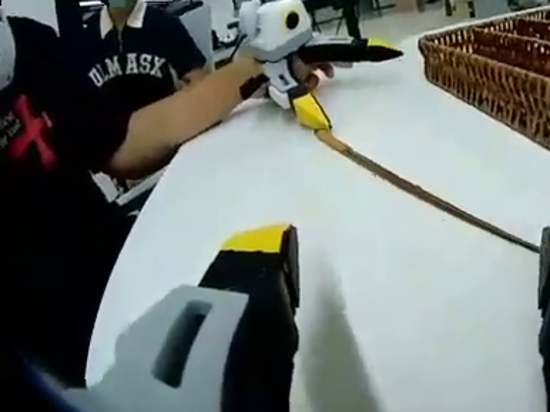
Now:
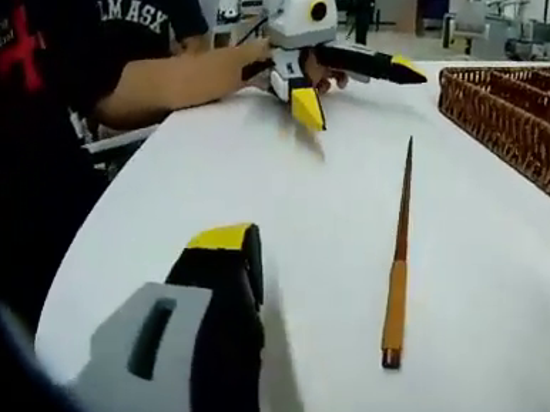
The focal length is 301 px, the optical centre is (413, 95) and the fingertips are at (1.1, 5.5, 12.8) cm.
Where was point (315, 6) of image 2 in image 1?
[288, 16]
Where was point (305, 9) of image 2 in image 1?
[280, 21]
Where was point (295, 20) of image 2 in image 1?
[273, 34]
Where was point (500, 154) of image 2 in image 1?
[487, 111]
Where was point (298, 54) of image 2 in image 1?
[285, 63]
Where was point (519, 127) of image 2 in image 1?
[496, 79]
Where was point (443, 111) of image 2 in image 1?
[430, 79]
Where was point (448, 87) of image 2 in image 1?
[428, 55]
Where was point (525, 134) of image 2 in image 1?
[503, 85]
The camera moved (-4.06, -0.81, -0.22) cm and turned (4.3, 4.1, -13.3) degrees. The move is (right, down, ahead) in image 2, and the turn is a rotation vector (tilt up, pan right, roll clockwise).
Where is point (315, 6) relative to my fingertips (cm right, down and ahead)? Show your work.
In image 1: (288, 16)
Lens distortion: too large to triangulate
Estimated depth ≈ 31.3 cm
Right of the camera ≈ -10.9 cm
Down from the camera ≈ -9.9 cm
From the fingertips = (right, down, depth) − fingertips = (-10.9, -9.9, 31.3) − (1.1, 5.5, 12.8) = (-12.0, -15.4, 18.5) cm
Between the fingers? no
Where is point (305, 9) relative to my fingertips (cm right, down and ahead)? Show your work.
In image 1: (280, 21)
Lens distortion: too large to triangulate
Estimated depth ≈ 30.7 cm
Right of the camera ≈ -11.8 cm
Down from the camera ≈ -9.5 cm
From the fingertips = (right, down, depth) − fingertips = (-11.8, -9.5, 30.7) − (1.1, 5.5, 12.8) = (-12.9, -15.0, 17.9) cm
Between the fingers? no
